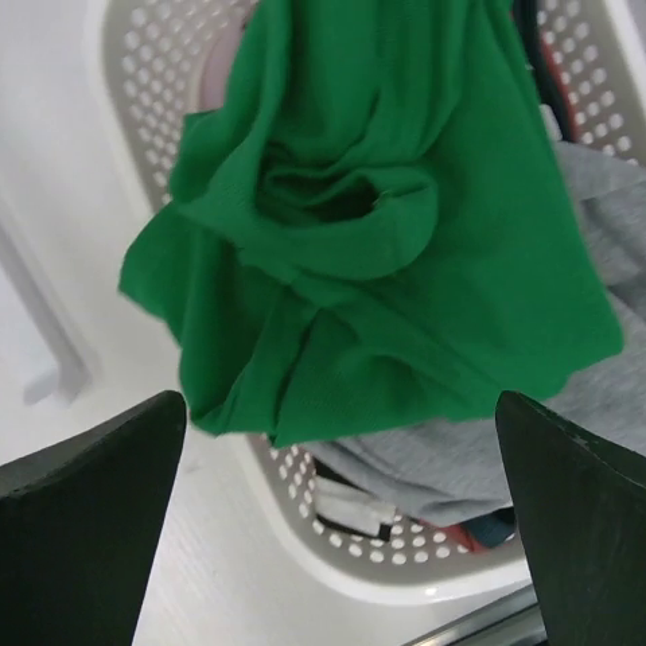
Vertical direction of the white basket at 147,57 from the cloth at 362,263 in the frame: up
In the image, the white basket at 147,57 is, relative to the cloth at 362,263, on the left.
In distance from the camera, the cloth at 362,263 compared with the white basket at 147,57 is closer.
